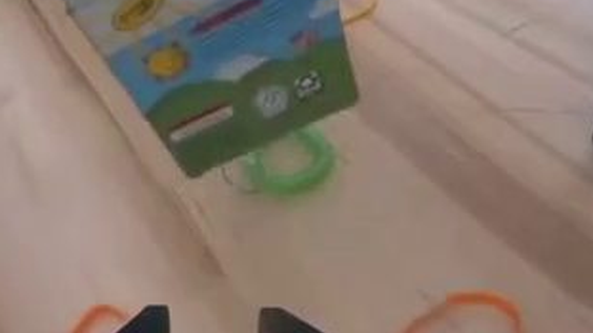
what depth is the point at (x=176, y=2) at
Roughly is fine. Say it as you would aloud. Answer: Nineteen centimetres.
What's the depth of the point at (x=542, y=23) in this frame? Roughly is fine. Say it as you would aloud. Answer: Thirty-seven centimetres.
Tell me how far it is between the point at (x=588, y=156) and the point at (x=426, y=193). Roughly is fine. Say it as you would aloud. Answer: Seven centimetres.
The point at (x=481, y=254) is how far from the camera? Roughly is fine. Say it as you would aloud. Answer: Thirty centimetres.
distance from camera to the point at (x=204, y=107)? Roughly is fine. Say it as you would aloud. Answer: Twenty-two centimetres.
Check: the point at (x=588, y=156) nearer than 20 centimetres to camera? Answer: No.
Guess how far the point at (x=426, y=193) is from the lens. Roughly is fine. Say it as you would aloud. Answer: Thirty-two centimetres.
